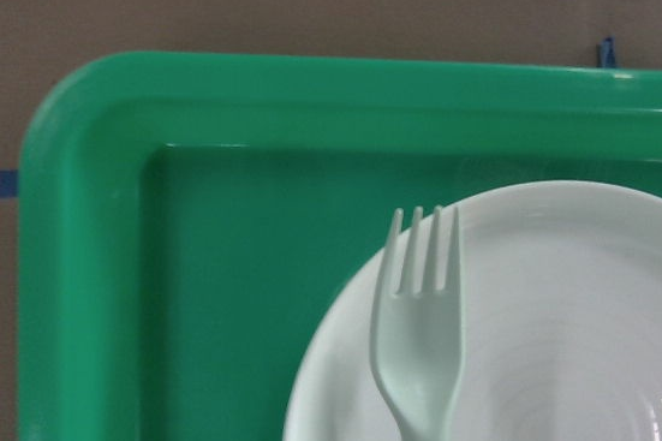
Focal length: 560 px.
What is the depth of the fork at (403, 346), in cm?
14.7
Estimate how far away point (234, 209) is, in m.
0.20
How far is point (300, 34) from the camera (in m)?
0.21
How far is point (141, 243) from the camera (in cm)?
19.2
